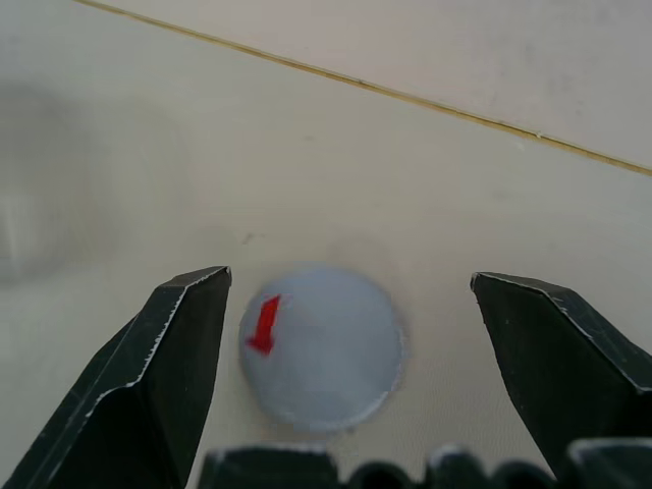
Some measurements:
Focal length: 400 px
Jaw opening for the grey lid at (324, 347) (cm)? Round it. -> 5 cm.
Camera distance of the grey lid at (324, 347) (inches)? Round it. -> 5 in.
